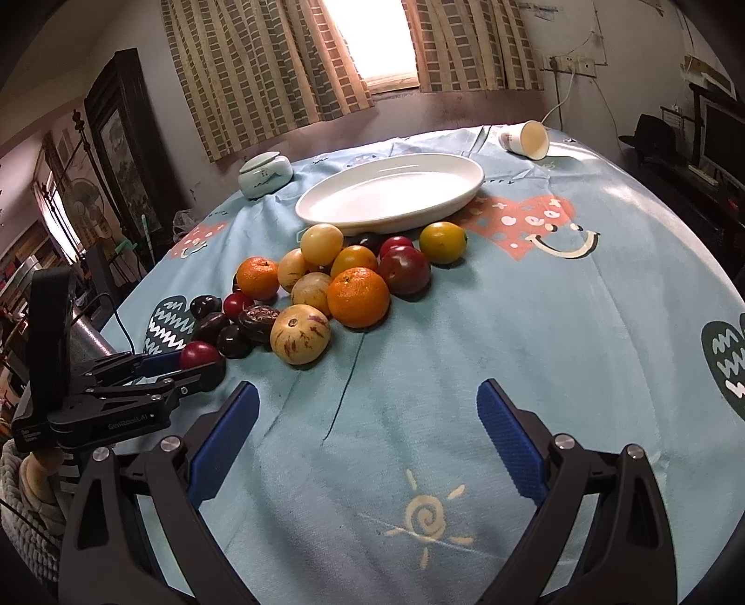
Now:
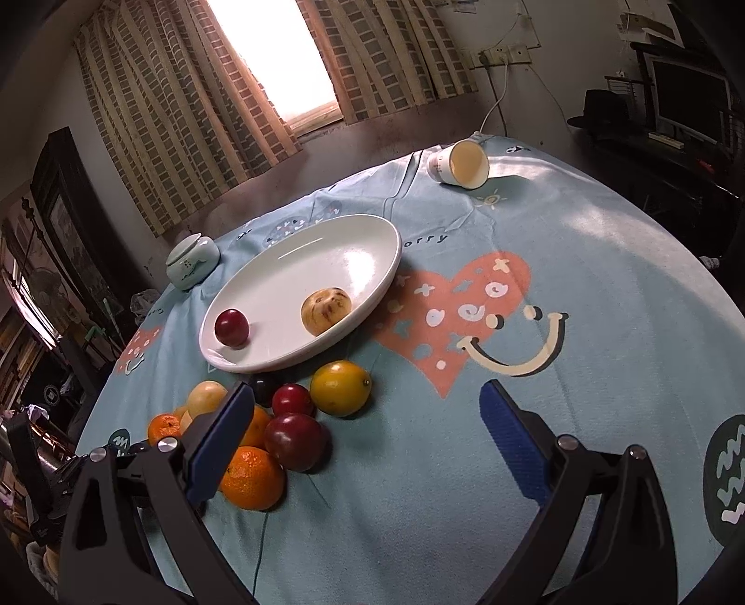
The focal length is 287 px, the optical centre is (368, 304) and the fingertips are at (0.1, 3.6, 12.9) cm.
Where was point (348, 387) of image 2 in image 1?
[453, 237]
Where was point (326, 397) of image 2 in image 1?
[435, 241]
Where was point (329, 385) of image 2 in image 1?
[436, 235]
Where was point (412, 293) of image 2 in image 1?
[490, 206]
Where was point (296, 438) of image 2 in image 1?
[414, 259]
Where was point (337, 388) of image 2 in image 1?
[444, 237]
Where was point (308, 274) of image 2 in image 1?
[401, 182]
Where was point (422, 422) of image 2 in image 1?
[504, 272]
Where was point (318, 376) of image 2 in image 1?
[430, 227]
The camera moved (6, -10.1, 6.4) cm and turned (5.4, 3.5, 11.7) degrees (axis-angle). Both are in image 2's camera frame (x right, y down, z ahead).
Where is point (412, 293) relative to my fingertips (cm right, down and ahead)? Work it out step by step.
In image 1: (490, 206)
Lens distortion: too large to triangulate
Depth by eye: about 25.7 cm
Right of the camera = (x - centre x) * depth / focal length = (412 - 368) * 25.7 / 287 = 3.9 cm
Down from the camera = (y - centre y) * depth / focal length = (293 - 304) * 25.7 / 287 = -1.0 cm
Offset = (right, down, depth) - fingertips = (3.9, -1.0, 25.7) - (0.1, 3.6, 12.9) = (3.8, -4.6, 12.8) cm
Would closing now pinch that exact spot? no
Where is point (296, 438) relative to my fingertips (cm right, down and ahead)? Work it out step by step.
In image 1: (414, 259)
Lens distortion: too large to triangulate
Depth by eye: about 15.7 cm
Right of the camera: about -4.4 cm
Down from the camera: about 8.2 cm
Offset = (right, down, depth) - fingertips = (-4.4, 8.2, 15.7) - (0.1, 3.6, 12.9) = (-4.5, 4.6, 2.8) cm
Would closing now pinch that exact spot? no
